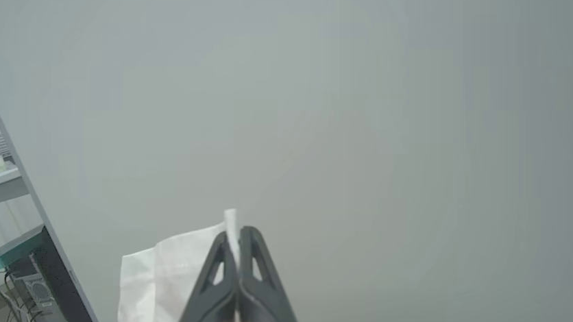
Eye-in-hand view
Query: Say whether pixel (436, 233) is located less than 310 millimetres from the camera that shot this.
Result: No
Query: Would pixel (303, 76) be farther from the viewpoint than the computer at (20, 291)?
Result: No
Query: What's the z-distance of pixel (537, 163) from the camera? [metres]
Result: 0.383 metres
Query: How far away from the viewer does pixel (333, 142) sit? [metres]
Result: 0.435 metres
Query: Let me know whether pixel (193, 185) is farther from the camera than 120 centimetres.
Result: No
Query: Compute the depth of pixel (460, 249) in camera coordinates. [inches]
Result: 16.4 inches
